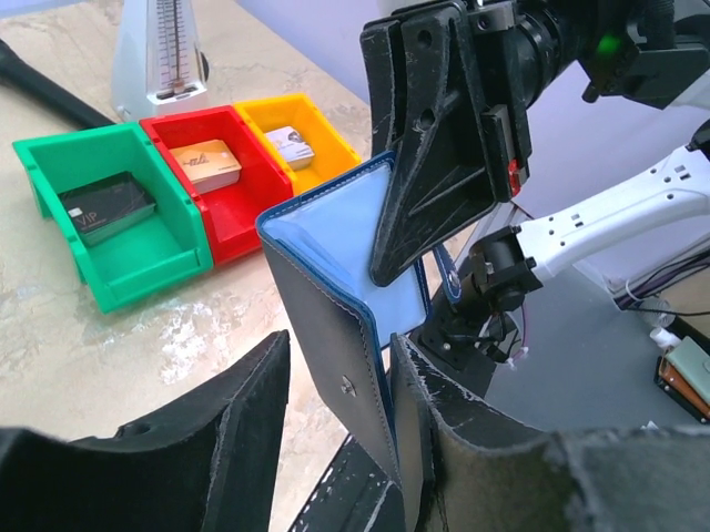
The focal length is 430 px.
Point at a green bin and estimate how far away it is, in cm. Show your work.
Position in the image: (163, 249)
Edge pixels: (84, 131), (154, 292)
Size in pixels = sqrt((154 - 84)^2 + (292 - 131)^2) = 176 px
Real size ≈ 18.4 cm
Distance from the camera = focal length * real size / size in pixels = 430 * 18.4 / 176 = 45.0 cm
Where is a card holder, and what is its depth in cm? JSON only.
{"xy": [316, 237], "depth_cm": 18.9}
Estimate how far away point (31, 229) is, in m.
0.452
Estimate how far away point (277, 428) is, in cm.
12.0
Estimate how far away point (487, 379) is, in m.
0.577
